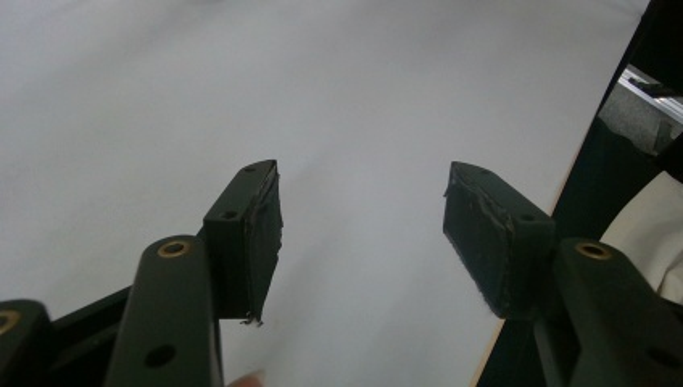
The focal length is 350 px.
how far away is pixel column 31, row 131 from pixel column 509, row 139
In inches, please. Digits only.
10.3

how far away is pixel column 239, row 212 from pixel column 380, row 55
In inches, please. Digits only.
7.3

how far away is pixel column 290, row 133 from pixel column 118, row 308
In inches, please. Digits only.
5.3

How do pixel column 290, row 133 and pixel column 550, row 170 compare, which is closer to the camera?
pixel column 290, row 133

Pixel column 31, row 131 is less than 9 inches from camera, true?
Yes.

